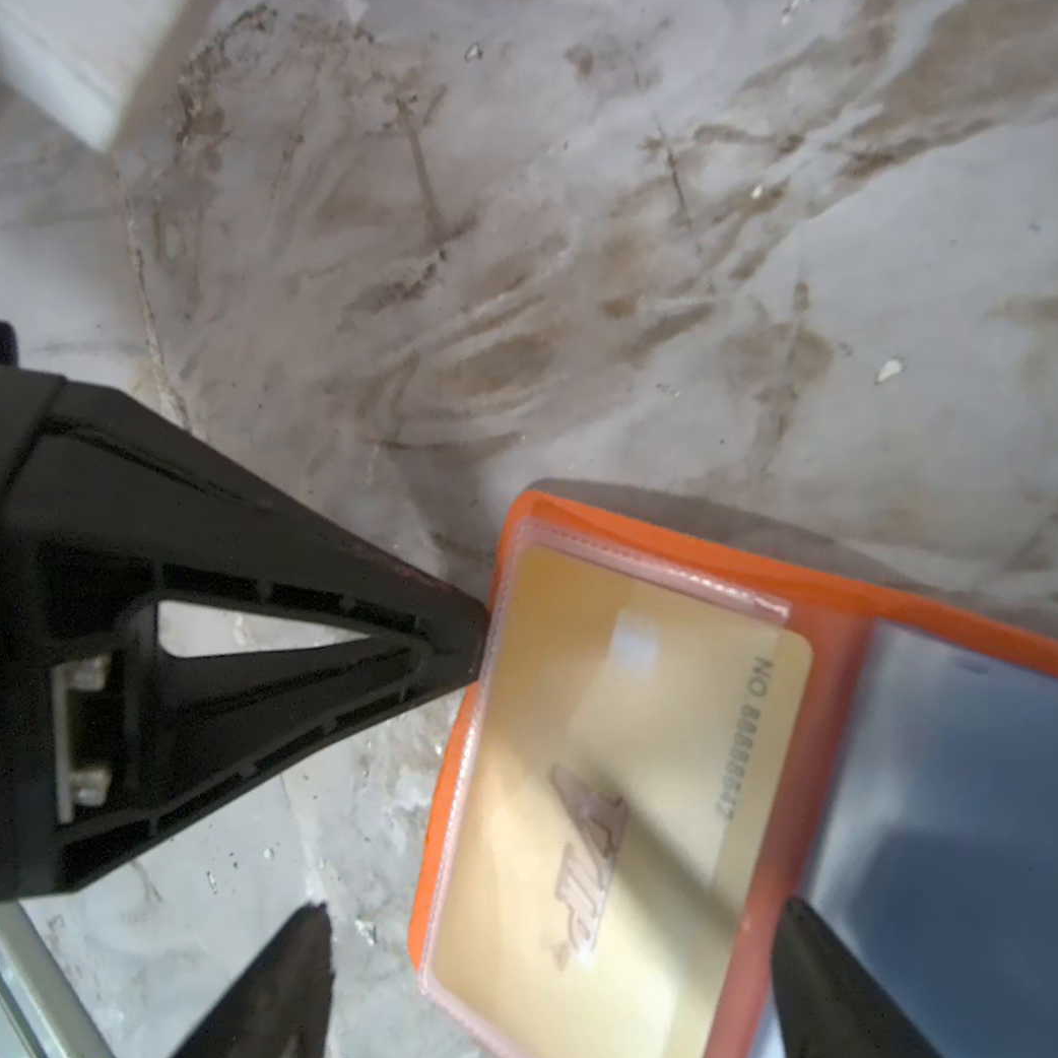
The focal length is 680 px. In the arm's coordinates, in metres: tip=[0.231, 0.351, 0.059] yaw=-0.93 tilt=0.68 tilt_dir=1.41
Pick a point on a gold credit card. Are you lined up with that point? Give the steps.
Gold credit card: pixel (643, 693)
Spot straight below the gripper: (620, 866)
Offset right in the picture ≈ 0.005 m
Offset up in the picture ≈ 0.028 m
Picture right, in the arm's axes = (cos(yaw), sin(yaw)) = (cos(-0.93), sin(-0.93)) = (0.598, -0.802)
Picture up, in the arm's axes = (-sin(yaw), cos(yaw)) = (0.802, 0.598)
Move = offset right * picture right + offset up * picture up = 0.005 * (0.598, -0.802) + 0.028 * (0.802, 0.598) = (0.025, 0.013) m
Target = tip + move = (0.231, 0.351) + (0.025, 0.013) = (0.256, 0.364) m
Distance to move = sqrt(0.025^2 + 0.013^2) = 0.028 m
Lined up (within 0.02 m)? 0.028 >= 0.02, so no
